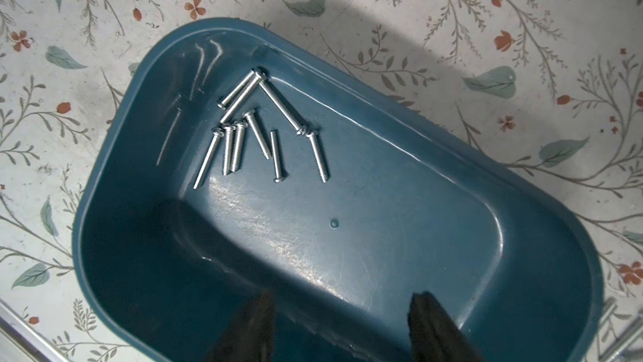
Q: fingertips to the tray at [422, 217], forward component along the gripper's pointing direction only?
a: 2.4 cm
b: 3.9 cm
c: 9.9 cm
d: 6.2 cm
A: c
Q: How far sideways must you move the gripper to be aligned with the tray at [422, 217]?
a: right by 5.0 cm
b: left by 5.0 cm
A: a
Q: What planar nudge makes the fingers point straight at the long screw at [251, 112]?
a: left by 6.5 cm, up by 1.1 cm
b: right by 6.5 cm, up by 1.1 cm
A: a
Q: Would the hand remain short of the long screw at [251, 112] following a 30 cm forward move along its axis?
a: Yes
b: No
A: b
